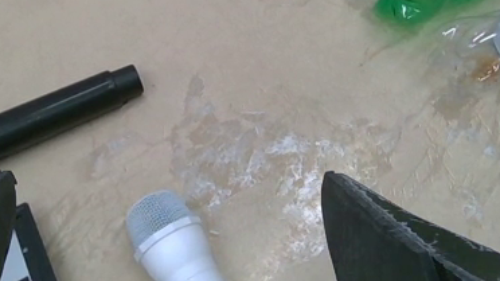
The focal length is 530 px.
[request] Distance of the white microphone from the gripper fingertips, in millimetres? No need to be exact. Answer in JSON.
[reply] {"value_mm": 188}
